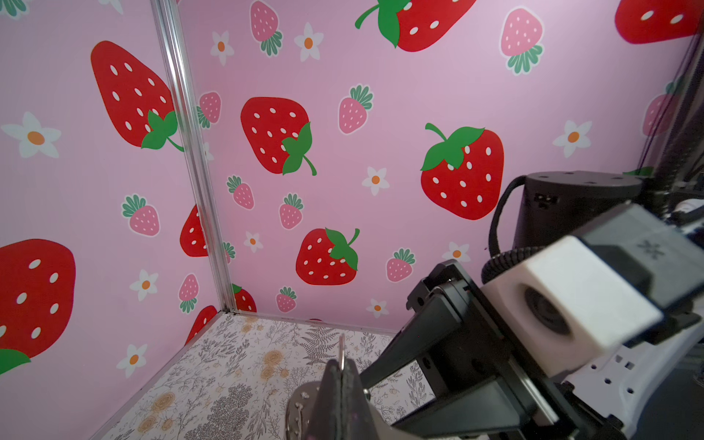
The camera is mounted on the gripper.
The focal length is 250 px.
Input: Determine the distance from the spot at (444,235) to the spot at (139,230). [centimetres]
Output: 69.0 cm
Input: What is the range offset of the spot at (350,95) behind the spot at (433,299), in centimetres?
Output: 37.9 cm
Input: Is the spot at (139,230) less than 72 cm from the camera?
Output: yes
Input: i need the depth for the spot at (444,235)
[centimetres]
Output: 58.3 cm
